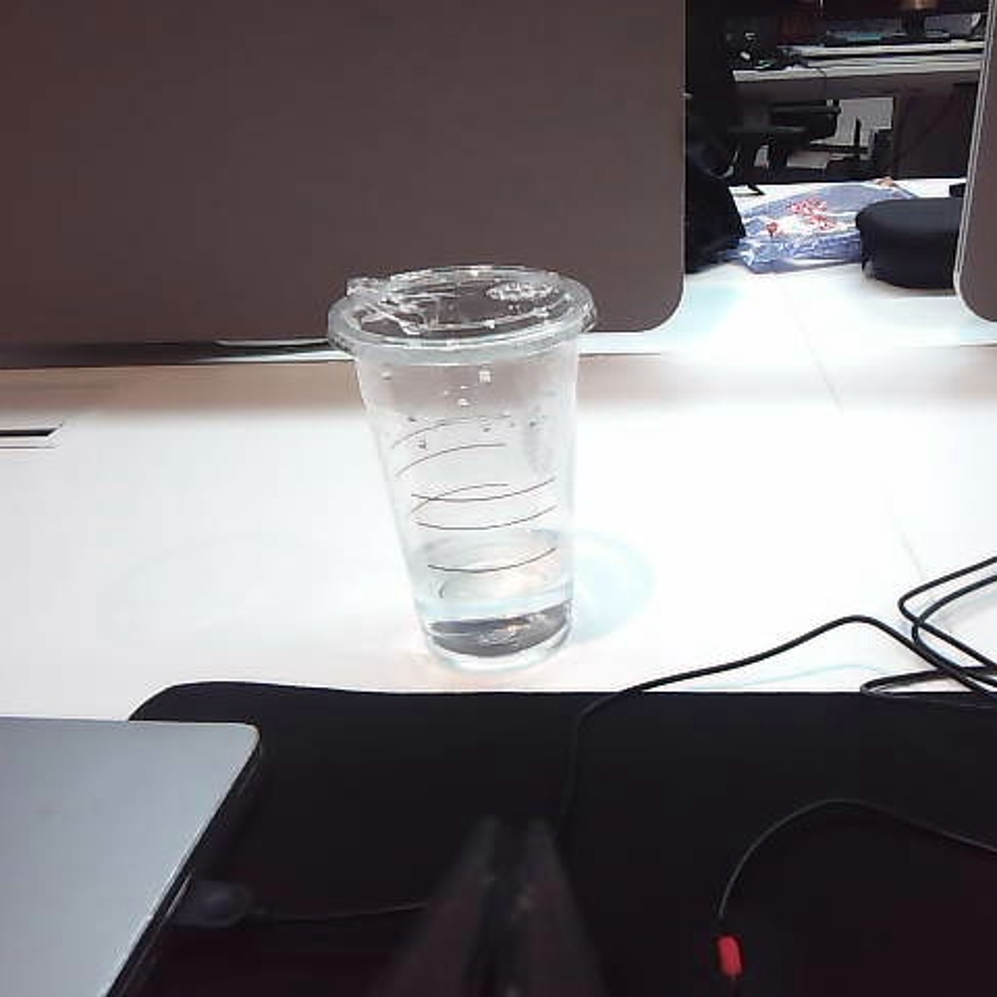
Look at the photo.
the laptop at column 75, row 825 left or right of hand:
left
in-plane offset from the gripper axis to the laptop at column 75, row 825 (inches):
6 to the left, 6 down
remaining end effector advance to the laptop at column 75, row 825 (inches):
5
